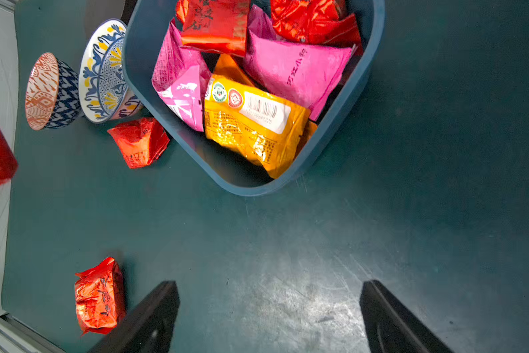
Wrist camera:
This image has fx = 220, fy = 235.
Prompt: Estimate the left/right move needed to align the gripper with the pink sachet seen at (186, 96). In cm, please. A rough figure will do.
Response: Estimate: 7 cm to the left.

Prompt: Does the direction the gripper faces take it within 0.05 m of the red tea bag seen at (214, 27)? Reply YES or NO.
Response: NO.

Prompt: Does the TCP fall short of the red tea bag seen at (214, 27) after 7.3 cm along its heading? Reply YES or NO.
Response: YES.

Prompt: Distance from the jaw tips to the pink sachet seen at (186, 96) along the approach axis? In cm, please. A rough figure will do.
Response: Approximately 14 cm.

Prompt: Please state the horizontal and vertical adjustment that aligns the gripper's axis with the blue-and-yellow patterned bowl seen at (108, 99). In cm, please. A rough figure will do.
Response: It's 22 cm to the left and 3 cm up in the gripper's frame.

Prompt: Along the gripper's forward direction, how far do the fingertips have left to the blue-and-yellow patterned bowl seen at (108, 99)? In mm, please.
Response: Around 265 mm to go.

